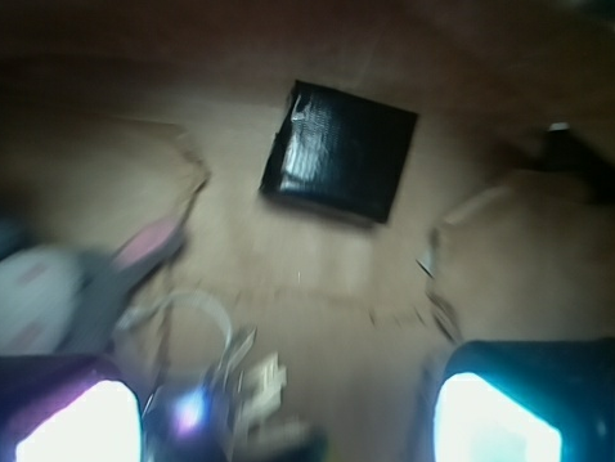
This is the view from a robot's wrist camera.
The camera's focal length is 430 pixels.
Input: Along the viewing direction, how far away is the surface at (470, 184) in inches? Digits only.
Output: 7.1
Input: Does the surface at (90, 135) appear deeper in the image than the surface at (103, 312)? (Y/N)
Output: Y
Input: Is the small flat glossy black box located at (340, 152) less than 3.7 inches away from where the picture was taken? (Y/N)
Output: N
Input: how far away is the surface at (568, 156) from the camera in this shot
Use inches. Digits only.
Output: 6.9
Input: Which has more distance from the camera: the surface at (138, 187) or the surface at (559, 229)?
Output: surface at (559, 229)
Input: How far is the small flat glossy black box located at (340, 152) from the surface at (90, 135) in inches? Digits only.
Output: 3.6
